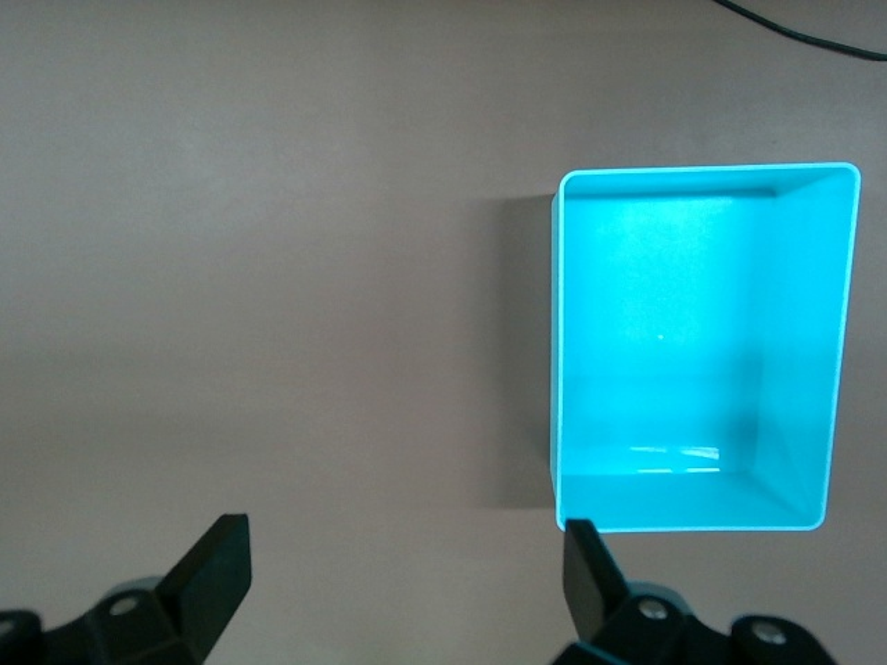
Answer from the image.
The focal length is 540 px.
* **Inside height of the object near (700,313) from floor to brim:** 99 millimeters
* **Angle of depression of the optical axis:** 80°
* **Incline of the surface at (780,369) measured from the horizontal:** 87°
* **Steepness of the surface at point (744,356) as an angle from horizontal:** 0°
